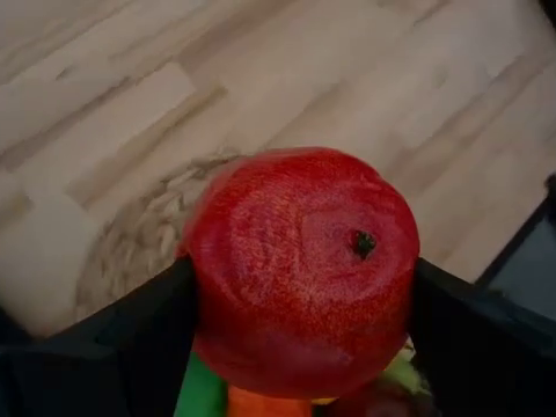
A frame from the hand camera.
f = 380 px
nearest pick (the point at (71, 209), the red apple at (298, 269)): the red apple at (298, 269)
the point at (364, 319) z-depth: 9.1 centimeters
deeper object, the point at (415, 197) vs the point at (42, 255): the point at (415, 197)
